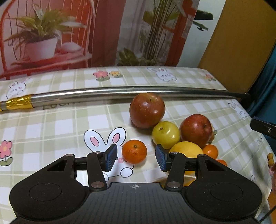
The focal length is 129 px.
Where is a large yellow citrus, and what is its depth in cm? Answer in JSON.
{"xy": [186, 150], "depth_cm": 16.9}
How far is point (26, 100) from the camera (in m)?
0.194
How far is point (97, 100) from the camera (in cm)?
26.0
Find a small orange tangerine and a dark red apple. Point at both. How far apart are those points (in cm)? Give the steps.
Small orange tangerine: pixel (134, 151), depth ≈ 17.9 cm
Dark red apple: pixel (146, 110), depth ≈ 20.7 cm
Gap in the image plane ≈ 6.3 cm
Depth gap = 20.7 − 17.9 = 2.8 cm
Total distance = √(gap in the image plane² + depth gap²) = √(6.3² + 2.8²) = 6.9 cm
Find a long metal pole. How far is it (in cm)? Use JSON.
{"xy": [120, 92], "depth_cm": 26.2}
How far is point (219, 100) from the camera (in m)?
0.382
